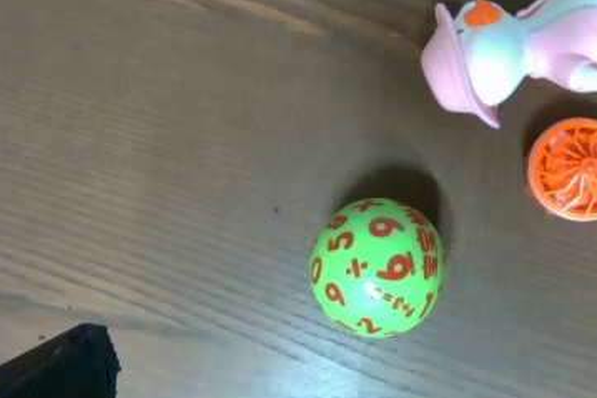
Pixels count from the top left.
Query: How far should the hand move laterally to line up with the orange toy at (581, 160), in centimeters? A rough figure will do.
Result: right by 11
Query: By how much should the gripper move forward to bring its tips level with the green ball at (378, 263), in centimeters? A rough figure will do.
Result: 12
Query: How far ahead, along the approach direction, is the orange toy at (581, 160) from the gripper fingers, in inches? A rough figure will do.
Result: 7
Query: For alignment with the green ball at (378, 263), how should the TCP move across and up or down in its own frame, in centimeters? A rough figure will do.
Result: right by 1 / down by 7
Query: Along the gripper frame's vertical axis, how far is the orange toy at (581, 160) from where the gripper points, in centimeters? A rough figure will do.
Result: down by 5
